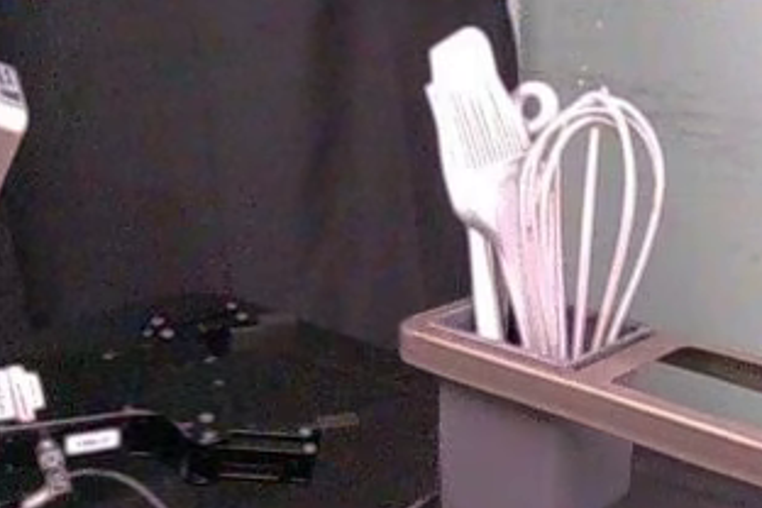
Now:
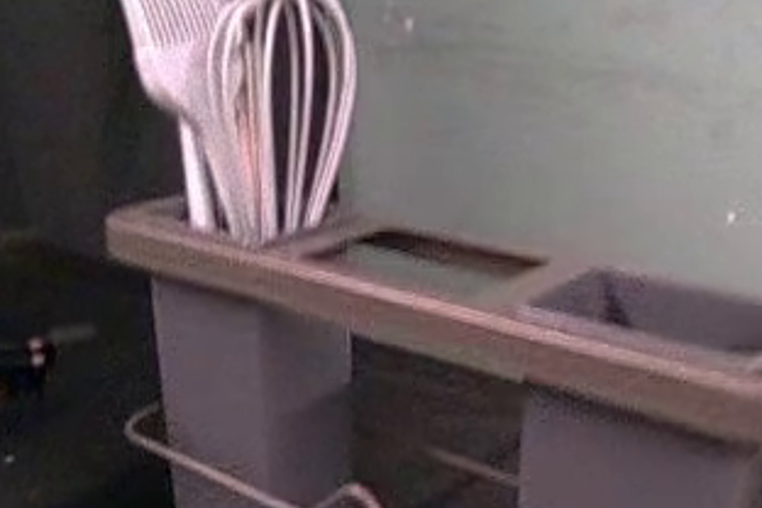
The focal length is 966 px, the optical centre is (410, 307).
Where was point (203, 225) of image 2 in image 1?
[496, 337]
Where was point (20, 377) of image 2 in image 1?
[293, 463]
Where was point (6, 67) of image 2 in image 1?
[221, 134]
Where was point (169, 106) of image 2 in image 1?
[470, 220]
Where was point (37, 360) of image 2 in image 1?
[309, 448]
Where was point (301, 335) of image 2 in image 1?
[592, 449]
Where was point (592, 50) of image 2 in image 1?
out of view
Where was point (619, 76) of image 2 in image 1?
out of view
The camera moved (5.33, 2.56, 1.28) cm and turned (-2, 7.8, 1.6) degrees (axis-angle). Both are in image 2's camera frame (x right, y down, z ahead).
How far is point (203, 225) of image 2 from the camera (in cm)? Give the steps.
In image 1: (496, 337)
Lens distortion: small
With the camera's turn undone = (496, 337) rotated by (2, -7.8, -1.6) degrees = (365, 303)
Parallax in x = 365 - 203 = 162 px
Pixels from centre = 365 - 410 = -45 px
Depth = (focal length * move right - pixels from centre * move ahead) / parallax = (966 * 5.33 - (-45) * 1.28) / 162 = (5148.78 - (-57.6)) / 162 = 5206.38 / 162 = 32.1 cm
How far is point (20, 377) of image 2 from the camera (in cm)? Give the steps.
In image 1: (293, 463)
Lens distortion: small
With the camera's turn undone = (293, 463) rotated by (2, -7.8, -1.6) degrees = (162, 437)
Parallax in x = 162 - 20 = 142 px
Pixels from centre = 162 - 410 = -248 px
Depth = (focal length * move right - pixels from centre * move ahead) / parallax = (966 * 5.33 - (-248) * 1.28) / 142 = (5148.78 - (-317.44)) / 142 = 5466.22 / 142 = 38.5 cm
